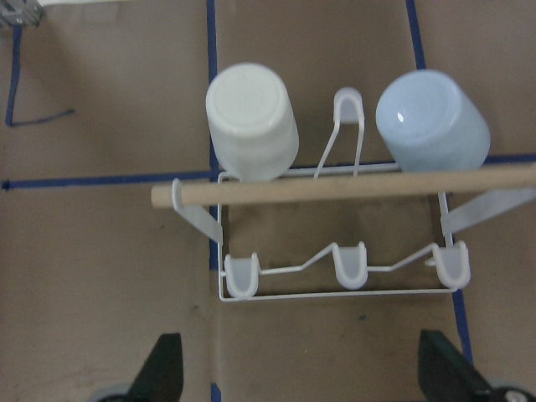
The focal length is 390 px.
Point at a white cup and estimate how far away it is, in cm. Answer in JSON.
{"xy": [251, 121], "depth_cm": 26.3}
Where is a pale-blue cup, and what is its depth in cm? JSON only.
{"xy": [433, 131], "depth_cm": 26.1}
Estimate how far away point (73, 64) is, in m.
0.467
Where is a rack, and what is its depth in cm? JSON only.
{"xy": [349, 269], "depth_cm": 23.6}
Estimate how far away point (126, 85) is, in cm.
45.6
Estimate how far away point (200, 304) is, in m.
0.394
